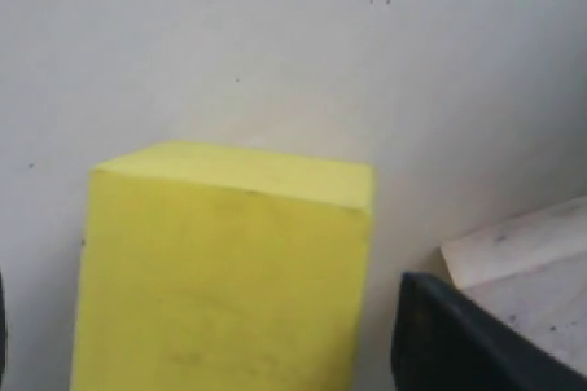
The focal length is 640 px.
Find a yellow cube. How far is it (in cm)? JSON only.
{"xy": [223, 263], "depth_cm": 12.5}
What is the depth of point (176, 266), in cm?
12.8
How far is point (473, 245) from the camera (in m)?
0.162
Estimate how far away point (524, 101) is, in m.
0.166
